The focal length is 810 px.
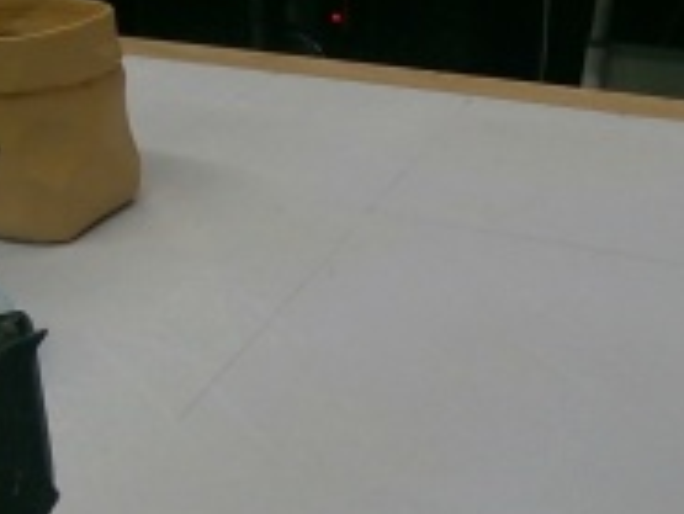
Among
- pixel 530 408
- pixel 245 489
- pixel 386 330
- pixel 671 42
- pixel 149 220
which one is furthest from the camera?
pixel 671 42

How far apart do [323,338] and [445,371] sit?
0.040 m

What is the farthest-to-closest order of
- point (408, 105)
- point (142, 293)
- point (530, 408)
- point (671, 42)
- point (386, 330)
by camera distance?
1. point (671, 42)
2. point (408, 105)
3. point (142, 293)
4. point (386, 330)
5. point (530, 408)

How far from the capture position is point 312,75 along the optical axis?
48.5 centimetres

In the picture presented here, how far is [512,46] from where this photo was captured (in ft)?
5.621

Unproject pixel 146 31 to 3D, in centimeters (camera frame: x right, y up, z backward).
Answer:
(-35.4, 40.7, -150.8)

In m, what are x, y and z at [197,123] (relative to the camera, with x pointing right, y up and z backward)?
(-0.072, 0.067, -0.417)

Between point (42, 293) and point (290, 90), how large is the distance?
0.741 feet

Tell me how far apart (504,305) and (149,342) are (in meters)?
0.114

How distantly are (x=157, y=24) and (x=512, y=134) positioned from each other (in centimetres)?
126.3

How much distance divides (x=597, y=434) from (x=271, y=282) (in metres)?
0.122

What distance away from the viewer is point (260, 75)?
48.7 centimetres

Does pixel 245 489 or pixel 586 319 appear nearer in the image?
pixel 245 489

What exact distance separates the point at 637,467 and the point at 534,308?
0.245ft

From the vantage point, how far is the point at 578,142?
384 mm

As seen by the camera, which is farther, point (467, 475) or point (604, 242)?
point (604, 242)

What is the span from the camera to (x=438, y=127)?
0.406 meters

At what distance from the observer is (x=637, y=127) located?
0.398 m

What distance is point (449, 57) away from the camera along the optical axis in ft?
5.826

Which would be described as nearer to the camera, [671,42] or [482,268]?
[482,268]

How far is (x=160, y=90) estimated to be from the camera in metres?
0.466

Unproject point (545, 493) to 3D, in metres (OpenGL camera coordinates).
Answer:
(0.049, -0.057, -0.189)

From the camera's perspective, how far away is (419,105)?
0.436 metres
